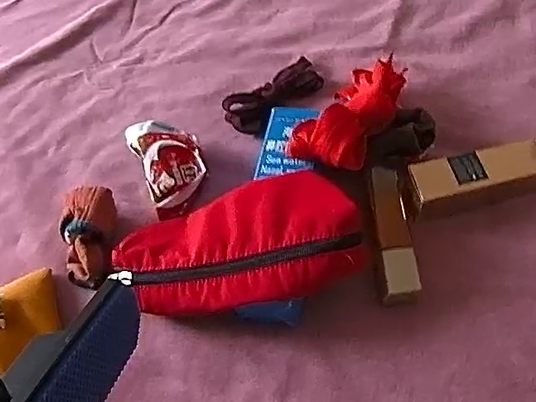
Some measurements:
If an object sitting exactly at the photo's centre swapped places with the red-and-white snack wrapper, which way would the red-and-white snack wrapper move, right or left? right
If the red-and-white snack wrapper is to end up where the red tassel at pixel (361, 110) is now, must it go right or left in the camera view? right
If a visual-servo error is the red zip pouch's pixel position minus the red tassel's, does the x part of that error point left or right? left
